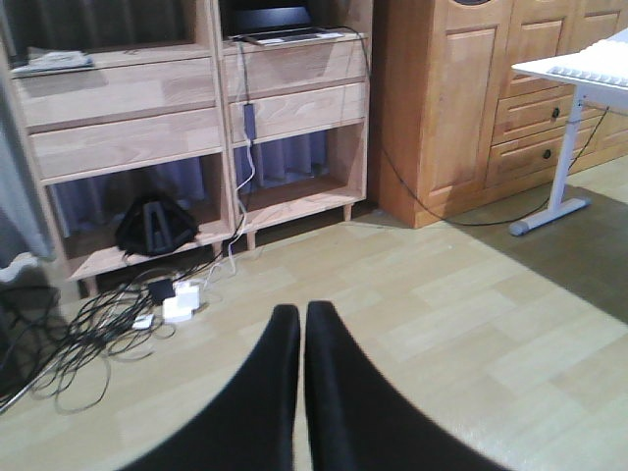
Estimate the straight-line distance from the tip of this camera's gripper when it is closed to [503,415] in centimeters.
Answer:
126.2

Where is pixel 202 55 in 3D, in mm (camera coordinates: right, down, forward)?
(-307, -485, 1477)

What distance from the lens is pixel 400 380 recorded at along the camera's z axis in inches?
51.14

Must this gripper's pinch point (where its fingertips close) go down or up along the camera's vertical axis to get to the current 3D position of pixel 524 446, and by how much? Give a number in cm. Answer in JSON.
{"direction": "down", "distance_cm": 49.7}

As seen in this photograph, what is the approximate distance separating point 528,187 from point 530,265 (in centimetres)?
67.7

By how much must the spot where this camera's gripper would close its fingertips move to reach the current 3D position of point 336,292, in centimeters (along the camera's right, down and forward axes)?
(10.9, 23.4, 152.1)

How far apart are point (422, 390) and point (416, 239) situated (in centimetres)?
76.2

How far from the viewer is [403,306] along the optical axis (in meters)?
1.566

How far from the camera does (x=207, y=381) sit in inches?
51.85

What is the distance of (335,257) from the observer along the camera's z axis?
1.835 m

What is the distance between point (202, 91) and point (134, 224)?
0.512 metres

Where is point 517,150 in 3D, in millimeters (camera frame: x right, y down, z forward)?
(936, -283, 2142)

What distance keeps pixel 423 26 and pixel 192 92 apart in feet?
2.669

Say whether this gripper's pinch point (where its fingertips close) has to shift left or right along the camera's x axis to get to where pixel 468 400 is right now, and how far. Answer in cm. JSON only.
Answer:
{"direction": "right", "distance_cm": 41.5}

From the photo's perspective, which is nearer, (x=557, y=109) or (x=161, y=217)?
(x=161, y=217)

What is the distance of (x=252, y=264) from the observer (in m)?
1.811

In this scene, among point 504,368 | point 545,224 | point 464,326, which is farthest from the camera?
point 545,224

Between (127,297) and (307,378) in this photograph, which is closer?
(307,378)

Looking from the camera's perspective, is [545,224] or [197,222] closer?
[197,222]

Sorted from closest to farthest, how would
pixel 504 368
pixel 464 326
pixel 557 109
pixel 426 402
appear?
pixel 426 402, pixel 504 368, pixel 464 326, pixel 557 109

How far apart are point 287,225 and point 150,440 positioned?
107.0 centimetres

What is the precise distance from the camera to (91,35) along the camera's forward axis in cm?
162.8

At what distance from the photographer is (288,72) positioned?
1638 millimetres

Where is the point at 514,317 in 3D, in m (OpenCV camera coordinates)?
(0.648, 0.315, 1.505)

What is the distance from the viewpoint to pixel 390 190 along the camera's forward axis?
6.801ft

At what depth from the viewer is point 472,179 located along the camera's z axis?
2.059 m

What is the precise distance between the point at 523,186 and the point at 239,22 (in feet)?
4.841
